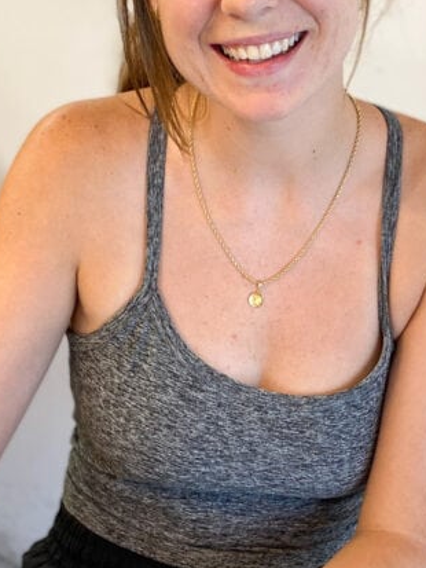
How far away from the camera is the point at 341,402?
49.0 inches

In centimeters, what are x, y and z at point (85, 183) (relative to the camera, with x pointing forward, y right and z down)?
(129, -13, -10)

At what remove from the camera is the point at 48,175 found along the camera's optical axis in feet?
4.20

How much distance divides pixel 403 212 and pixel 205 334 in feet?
0.79

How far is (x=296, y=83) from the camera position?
1.19 m

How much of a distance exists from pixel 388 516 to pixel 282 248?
301mm

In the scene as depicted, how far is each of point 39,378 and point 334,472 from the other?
0.32 m

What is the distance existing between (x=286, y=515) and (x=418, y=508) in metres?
0.16

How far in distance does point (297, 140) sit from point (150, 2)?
0.20 meters

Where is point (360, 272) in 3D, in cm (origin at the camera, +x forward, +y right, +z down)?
(129, 15, -1)

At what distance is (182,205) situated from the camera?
1.31 metres

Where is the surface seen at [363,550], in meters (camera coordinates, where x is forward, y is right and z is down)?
(1.15, 0.14, 0.25)

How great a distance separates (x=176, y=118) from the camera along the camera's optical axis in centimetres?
132

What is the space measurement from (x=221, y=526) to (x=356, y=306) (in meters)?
0.27

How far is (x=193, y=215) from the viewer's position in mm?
1307

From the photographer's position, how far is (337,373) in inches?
49.8

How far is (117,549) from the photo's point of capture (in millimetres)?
1342

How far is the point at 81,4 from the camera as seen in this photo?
86.4 inches
